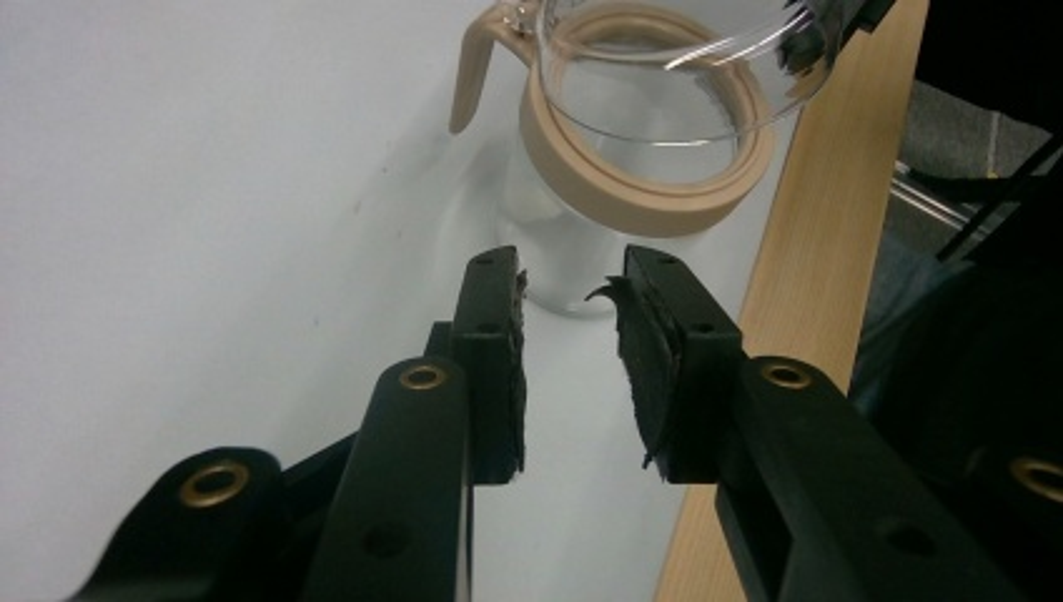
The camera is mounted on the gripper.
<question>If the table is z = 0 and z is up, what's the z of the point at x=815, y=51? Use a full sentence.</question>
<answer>Measured up from the table, the point at x=815, y=51 is at 11.2 cm.</answer>
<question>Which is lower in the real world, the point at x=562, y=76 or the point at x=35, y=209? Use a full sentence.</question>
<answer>The one that's lower is the point at x=35, y=209.</answer>
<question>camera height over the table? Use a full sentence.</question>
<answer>The camera is 21.3 cm above the table.</answer>
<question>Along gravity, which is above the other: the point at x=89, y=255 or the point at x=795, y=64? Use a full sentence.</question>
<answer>Of the point at x=89, y=255 and the point at x=795, y=64, the point at x=795, y=64 is higher.</answer>
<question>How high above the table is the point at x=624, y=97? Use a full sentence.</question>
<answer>Relative to the table, the height of the point at x=624, y=97 is 8.9 cm.</answer>
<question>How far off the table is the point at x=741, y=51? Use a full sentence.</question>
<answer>Measured up from the table, the point at x=741, y=51 is at 10.5 cm.</answer>
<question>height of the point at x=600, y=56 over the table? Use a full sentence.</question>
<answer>Relative to the table, the height of the point at x=600, y=56 is 9.3 cm.</answer>
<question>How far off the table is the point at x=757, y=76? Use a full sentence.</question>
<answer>Measured up from the table, the point at x=757, y=76 is at 10.2 cm.</answer>
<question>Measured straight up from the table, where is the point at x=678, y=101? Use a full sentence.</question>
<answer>The point at x=678, y=101 is 9.1 cm above the table.</answer>
